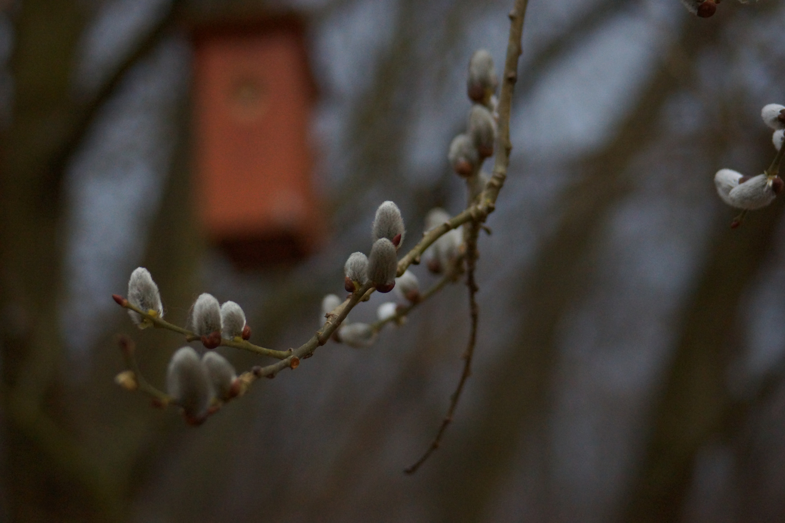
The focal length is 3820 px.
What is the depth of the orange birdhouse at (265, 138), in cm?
250.6
